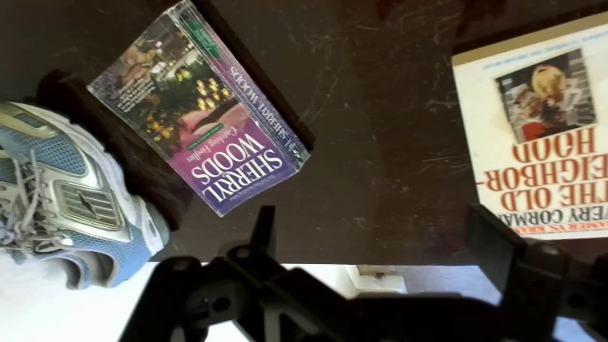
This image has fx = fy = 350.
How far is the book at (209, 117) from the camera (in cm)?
29.4
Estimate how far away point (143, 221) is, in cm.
48.5
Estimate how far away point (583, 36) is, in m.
0.211
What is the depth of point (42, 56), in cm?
39.2
